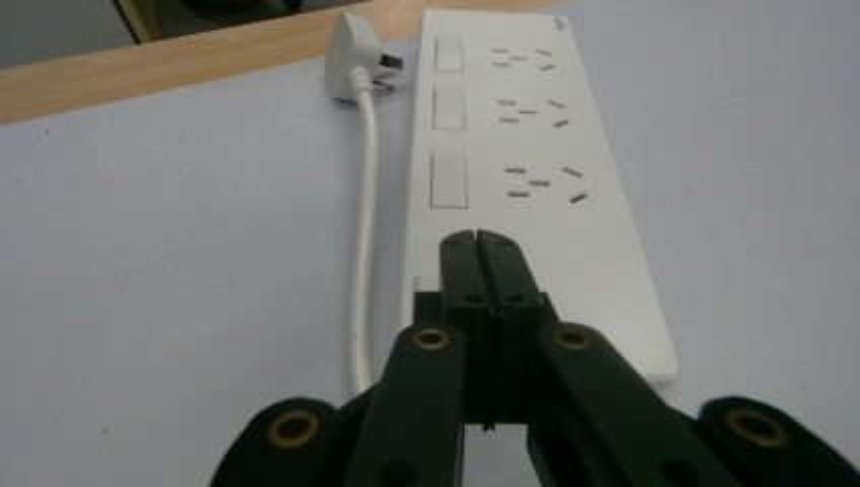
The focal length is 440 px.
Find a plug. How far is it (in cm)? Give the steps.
Pixel: (360, 63)
Edge pixels: (327, 77), (376, 37)
Apparent size = √((376 - 327)² + (77 - 37)²) = 63 px
Real size ≈ 3.4 cm
Depth = focal length × real size / apparent size = 440 × 3.4 / 63 = 23.7 cm
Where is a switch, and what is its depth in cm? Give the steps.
Pixel: (449, 167)
Edge pixels: (431, 179), (467, 179)
Apparent size = 467 - 431 = 36 px
Real size ≈ 1.4 cm
Depth = focal length × real size / apparent size = 440 × 1.4 / 36 = 17.1 cm
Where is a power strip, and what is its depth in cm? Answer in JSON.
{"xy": [514, 177], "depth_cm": 17.4}
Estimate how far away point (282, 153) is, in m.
0.21
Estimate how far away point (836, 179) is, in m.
0.22
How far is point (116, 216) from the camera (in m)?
0.19
